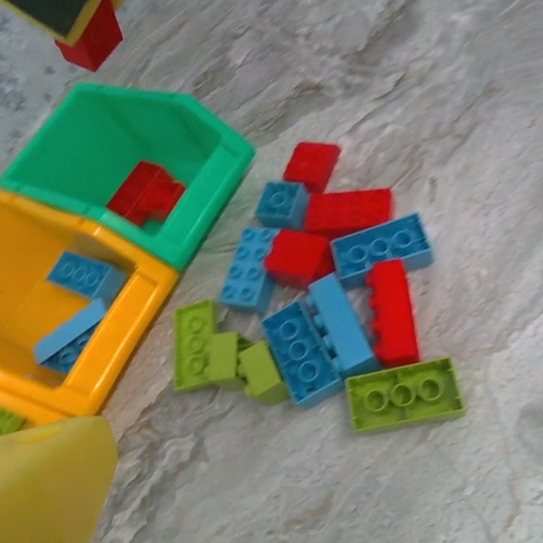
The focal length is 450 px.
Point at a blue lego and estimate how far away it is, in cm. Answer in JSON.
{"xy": [400, 238], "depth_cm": 30.6}
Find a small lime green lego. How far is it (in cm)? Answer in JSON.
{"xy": [267, 387], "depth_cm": 27.2}
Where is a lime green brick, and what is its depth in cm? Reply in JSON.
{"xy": [400, 396], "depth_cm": 26.2}
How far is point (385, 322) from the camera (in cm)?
26.9
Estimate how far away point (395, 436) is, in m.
0.268
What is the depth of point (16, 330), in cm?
39.5
